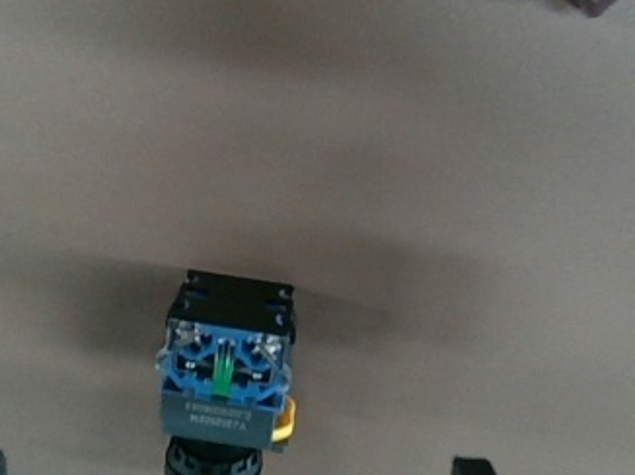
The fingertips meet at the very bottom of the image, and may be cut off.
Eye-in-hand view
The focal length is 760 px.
Give the distance from the end effector fingertips to the yellow button at 217,433. Report lengths in centimeters.
Answer:
4.9 cm away.
